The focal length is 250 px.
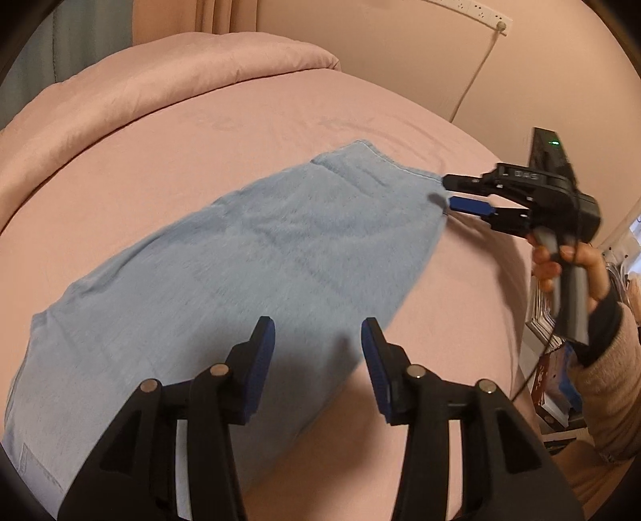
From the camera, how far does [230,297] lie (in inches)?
6.22

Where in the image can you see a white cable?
[477, 68]

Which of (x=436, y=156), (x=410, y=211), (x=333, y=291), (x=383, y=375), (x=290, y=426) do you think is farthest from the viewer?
(x=436, y=156)

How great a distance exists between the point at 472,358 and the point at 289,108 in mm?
411

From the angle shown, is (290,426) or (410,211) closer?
(290,426)

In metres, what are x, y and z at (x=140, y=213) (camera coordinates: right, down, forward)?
(-0.166, -0.047, 0.183)

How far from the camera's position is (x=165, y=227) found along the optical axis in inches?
6.94

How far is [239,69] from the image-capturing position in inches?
13.66

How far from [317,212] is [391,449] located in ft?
0.642

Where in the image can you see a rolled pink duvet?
(180, 68)

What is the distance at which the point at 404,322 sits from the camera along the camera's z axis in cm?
17.5

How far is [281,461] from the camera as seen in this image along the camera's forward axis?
4.31 inches

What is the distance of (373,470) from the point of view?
0.114 meters

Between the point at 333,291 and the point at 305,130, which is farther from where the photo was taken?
the point at 305,130

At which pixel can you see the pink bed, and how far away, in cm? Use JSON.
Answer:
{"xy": [240, 132], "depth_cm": 27.6}

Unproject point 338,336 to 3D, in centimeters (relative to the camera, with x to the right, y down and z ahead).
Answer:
(1.3, 4.8, 15.7)

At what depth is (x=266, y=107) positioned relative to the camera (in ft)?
1.078

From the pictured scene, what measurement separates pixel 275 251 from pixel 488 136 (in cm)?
95.9

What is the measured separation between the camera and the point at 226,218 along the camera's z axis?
191 millimetres

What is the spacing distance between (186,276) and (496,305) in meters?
0.280
